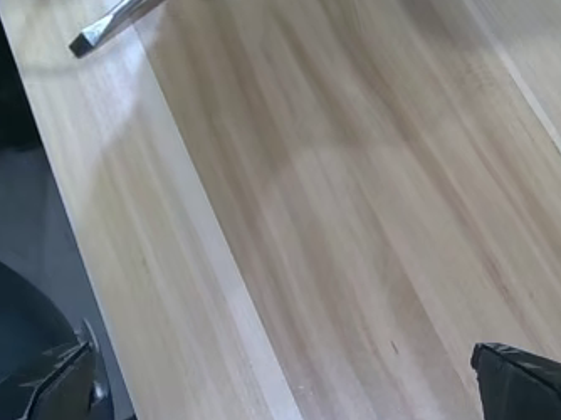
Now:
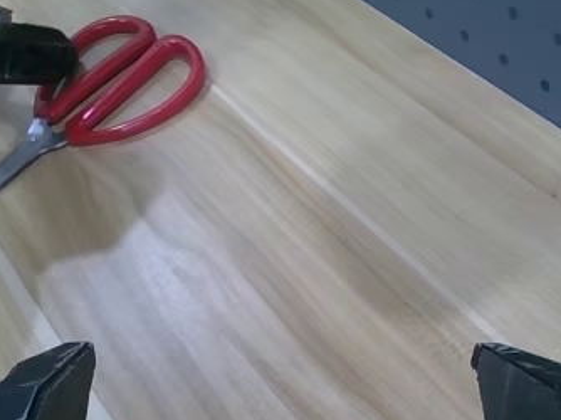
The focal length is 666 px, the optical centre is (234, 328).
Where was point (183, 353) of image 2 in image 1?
[226, 19]
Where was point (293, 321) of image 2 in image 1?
[334, 17]
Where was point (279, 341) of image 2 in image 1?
[317, 30]
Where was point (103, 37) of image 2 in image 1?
out of view
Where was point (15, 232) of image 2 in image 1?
out of view
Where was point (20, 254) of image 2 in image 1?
out of view
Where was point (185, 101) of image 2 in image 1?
out of view
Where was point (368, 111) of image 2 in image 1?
out of view
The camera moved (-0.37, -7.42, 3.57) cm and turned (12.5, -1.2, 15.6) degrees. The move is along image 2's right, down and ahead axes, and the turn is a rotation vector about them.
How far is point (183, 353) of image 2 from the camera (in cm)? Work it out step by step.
Same point in image 1: (226, 19)
Lens distortion: small
Without the rotation = (226, 19) rotated by (-12.5, 1.2, -15.6) degrees = (182, 191)
Parallax in y = 191 - 353 = -162 px
Pixels from centre = 191 - 328 = -137 px
Depth = (focal length * move down - pixels from centre * move ahead) / parallax = (666 * (-7.42) - (-137) * 3.57) / (-162) = (-4941.72 - (-489.09)) / (-162) = -4452.63 / (-162) = 27.5 cm
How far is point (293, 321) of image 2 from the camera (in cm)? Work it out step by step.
Same point in image 1: (334, 17)
Lens distortion: small
Without the rotation = (334, 17) rotated by (-12.5, 1.2, -15.6) degrees = (278, 162)
Parallax in y = 162 - 321 = -159 px
Pixels from centre = 162 - 328 = -166 px
Depth = (focal length * move down - pixels from centre * move ahead) / parallax = (666 * (-7.42) - (-166) * 3.57) / (-159) = (-4941.72 - (-592.62)) / (-159) = -4349.1 / (-159) = 27.4 cm
